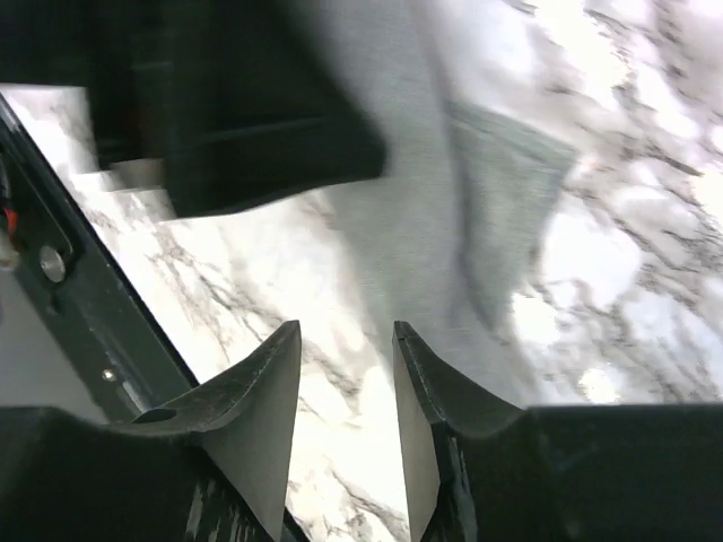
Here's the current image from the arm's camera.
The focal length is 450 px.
The camera's distance to point 314,378 is greater than its distance to point 426,449 by 0.201 meters.
Looking at point 136,376 and point 303,492, the one further back is point 136,376.
Of point 332,63 and point 155,228, the camera is farther from point 155,228.
In camera coordinates, point 428,446 has a depth of 0.063 meters.
